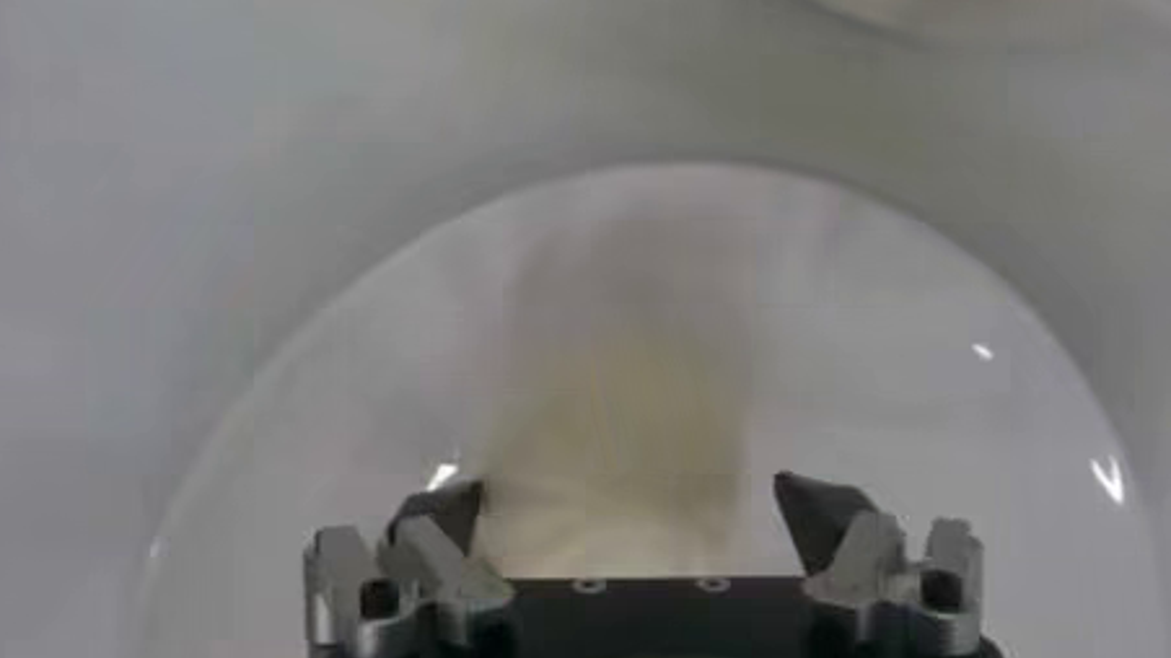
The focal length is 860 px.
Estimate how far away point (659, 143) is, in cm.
26.1
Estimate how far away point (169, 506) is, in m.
0.23
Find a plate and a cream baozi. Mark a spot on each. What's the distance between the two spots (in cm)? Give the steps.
Plate: at (1027, 433), depth ≈ 26.8 cm
Cream baozi: at (625, 395), depth ≈ 25.3 cm
Offset across the image ≈ 12.8 cm
Depth offset = 26.8 − 25.3 = 1.5 cm
Straight-line distance = √(offset across the image² + depth offset²) = √(12.8² + 1.5²) = 12.9 cm
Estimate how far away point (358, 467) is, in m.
0.23
